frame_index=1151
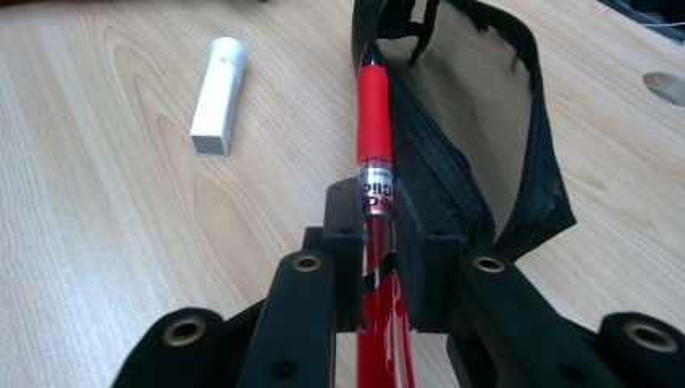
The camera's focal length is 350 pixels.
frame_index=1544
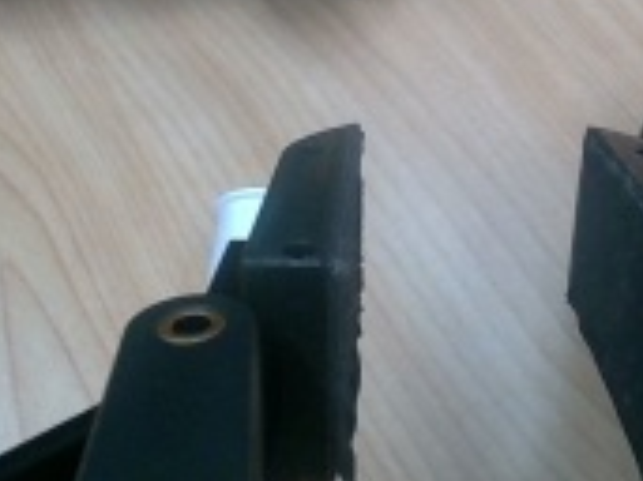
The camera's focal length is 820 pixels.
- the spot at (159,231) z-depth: 226 mm.
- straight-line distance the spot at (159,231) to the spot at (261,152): 37 mm.
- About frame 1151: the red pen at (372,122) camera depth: 151 mm.
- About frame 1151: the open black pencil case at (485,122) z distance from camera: 265 mm.
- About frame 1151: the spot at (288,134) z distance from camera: 237 mm.
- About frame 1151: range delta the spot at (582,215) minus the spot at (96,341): 68 mm.
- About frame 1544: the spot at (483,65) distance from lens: 255 mm.
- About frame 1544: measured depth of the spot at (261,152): 238 mm.
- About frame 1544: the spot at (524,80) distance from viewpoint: 251 mm.
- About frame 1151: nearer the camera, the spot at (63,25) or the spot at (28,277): The spot at (28,277).
